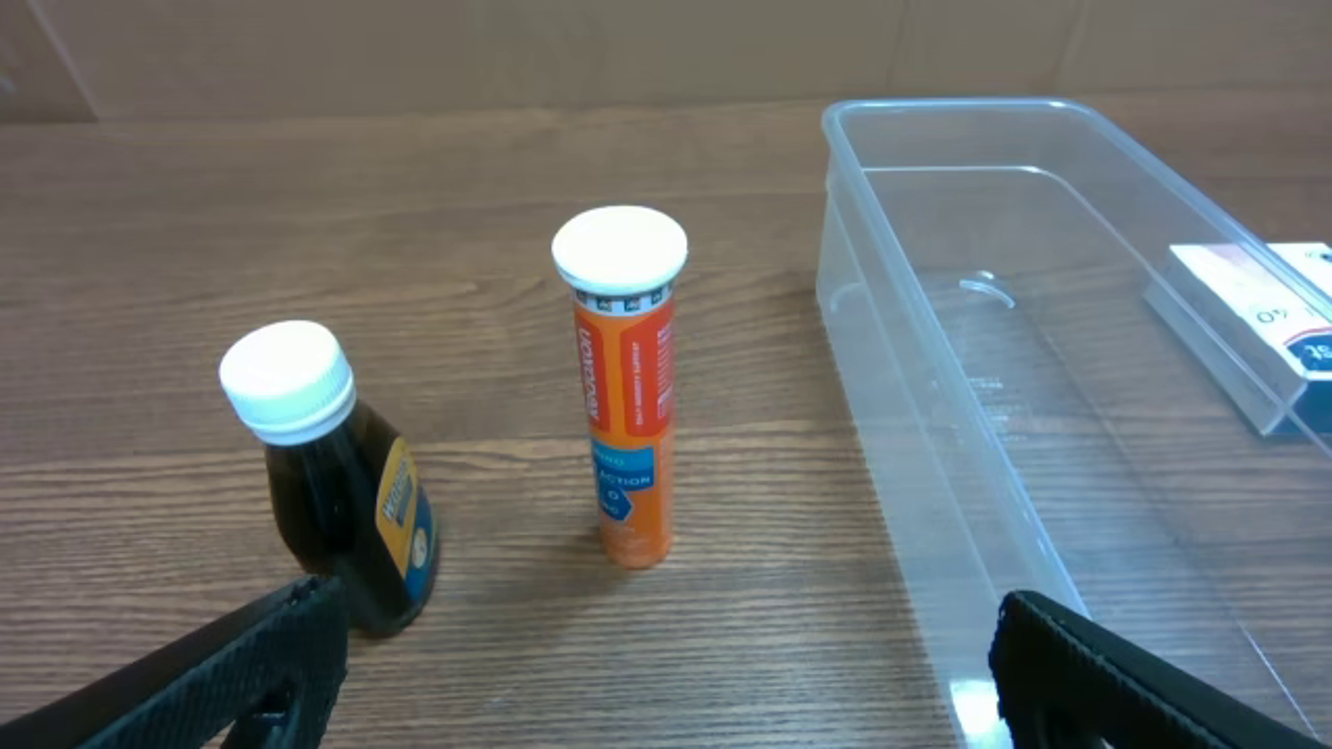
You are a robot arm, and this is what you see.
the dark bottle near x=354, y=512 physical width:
1.6 in
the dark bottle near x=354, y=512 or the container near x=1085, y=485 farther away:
the container
